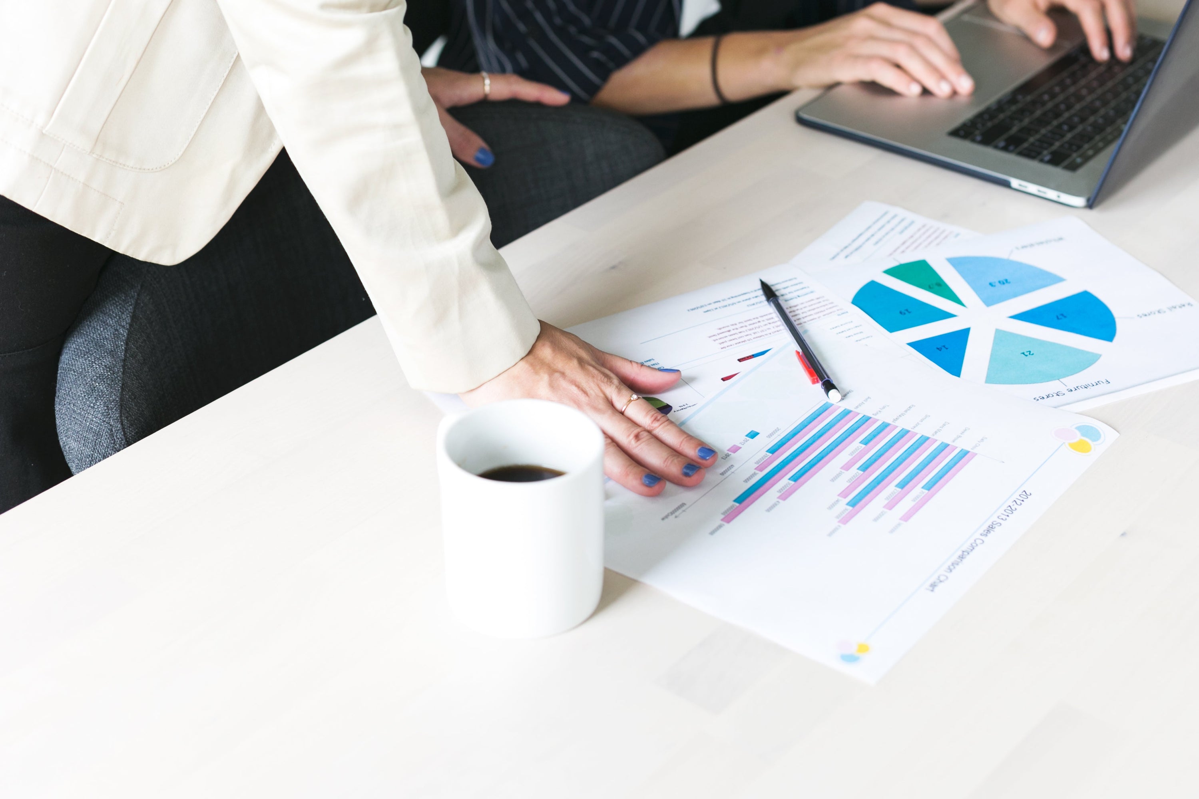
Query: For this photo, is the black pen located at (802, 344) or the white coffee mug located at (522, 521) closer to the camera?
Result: white coffee mug
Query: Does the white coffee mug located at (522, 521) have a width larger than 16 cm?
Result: No
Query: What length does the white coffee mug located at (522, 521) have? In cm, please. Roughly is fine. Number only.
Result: 12
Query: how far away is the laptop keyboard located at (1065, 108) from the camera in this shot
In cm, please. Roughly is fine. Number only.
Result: 130
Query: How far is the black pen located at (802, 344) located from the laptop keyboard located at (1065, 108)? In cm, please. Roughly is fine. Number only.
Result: 43
